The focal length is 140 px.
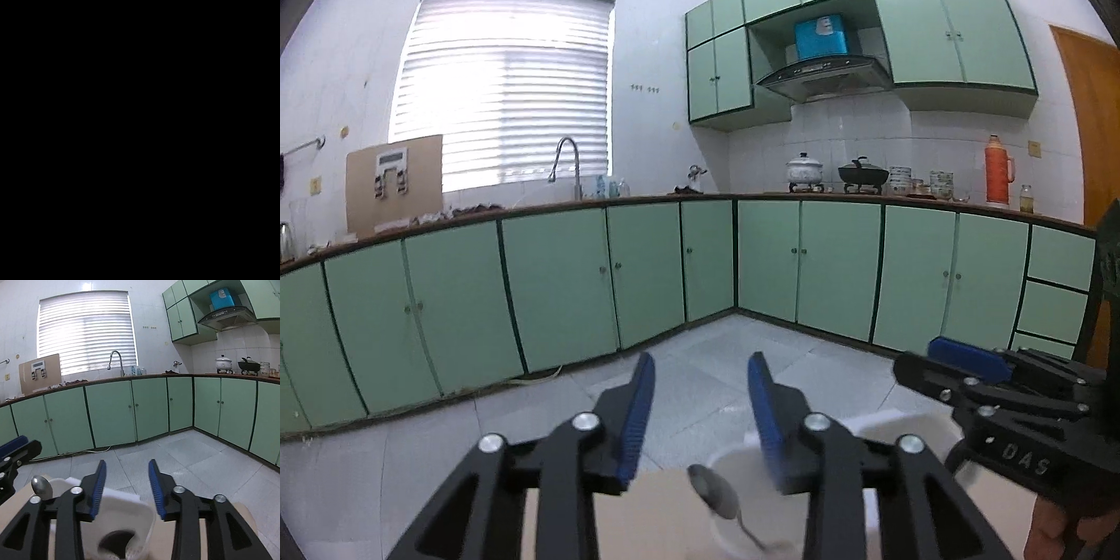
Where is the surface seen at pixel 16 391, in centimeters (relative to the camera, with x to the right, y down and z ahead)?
(-169.3, -43.0, 139.1)

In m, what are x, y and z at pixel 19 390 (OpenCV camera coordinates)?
(-1.646, -0.439, 1.407)

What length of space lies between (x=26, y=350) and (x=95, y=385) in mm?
1275

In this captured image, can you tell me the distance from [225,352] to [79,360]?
6.938 feet

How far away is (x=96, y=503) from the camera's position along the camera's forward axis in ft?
0.226

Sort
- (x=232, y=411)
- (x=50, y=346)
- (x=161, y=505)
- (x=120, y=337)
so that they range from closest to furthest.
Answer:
(x=161, y=505), (x=232, y=411), (x=50, y=346), (x=120, y=337)

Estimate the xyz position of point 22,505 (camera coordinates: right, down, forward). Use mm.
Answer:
(-286, 210, 208)

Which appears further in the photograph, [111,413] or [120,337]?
[120,337]

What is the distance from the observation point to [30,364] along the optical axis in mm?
1182

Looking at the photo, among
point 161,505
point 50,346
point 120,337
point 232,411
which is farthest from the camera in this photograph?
point 120,337

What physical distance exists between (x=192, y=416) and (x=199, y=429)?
0.216 m

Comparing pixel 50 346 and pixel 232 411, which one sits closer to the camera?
pixel 232 411

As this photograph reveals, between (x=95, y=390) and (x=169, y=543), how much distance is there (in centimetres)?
138.1

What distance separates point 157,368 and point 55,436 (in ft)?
5.737

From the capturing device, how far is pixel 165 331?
203.8 cm

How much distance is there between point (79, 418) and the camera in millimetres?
1354

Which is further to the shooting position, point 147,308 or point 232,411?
point 147,308

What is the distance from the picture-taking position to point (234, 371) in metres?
1.594

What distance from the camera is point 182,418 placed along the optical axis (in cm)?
185.7

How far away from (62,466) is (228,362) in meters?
2.247

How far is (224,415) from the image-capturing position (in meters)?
1.391

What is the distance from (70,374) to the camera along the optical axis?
169.4 cm

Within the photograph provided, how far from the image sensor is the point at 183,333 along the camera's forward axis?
1781 millimetres
